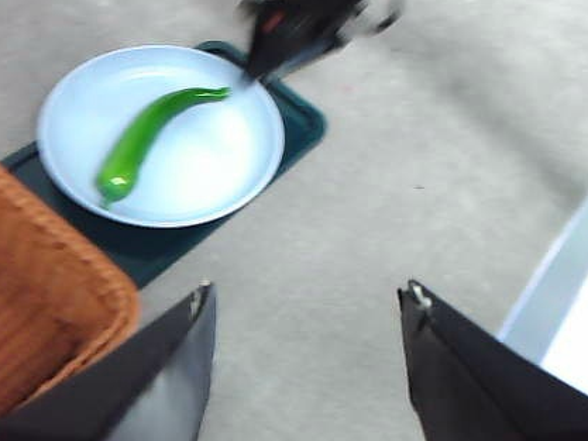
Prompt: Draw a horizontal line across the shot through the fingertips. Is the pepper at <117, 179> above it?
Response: Yes.

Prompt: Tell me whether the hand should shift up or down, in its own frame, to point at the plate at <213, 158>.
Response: In the tool frame, the vertical direction toward the plate at <213, 158> is down.

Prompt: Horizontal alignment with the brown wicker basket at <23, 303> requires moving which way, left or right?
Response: It's left for the brown wicker basket at <23, 303>.

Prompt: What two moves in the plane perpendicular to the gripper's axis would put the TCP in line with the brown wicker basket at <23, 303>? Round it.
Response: The gripper should go 20 cm to the left and 17 cm down.

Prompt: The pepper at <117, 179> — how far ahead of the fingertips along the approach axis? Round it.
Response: Close to 36 cm.

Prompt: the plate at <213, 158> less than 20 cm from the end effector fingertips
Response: No.

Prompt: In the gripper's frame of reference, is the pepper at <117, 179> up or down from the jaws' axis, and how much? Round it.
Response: The up/down move of the end effector in its own frame that lines it up with the pepper at <117, 179> is 11 cm down.

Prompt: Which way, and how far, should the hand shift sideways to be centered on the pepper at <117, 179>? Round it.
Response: Around 15 cm to the left.

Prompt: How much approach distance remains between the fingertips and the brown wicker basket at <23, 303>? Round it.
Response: The brown wicker basket at <23, 303>: 28 cm.

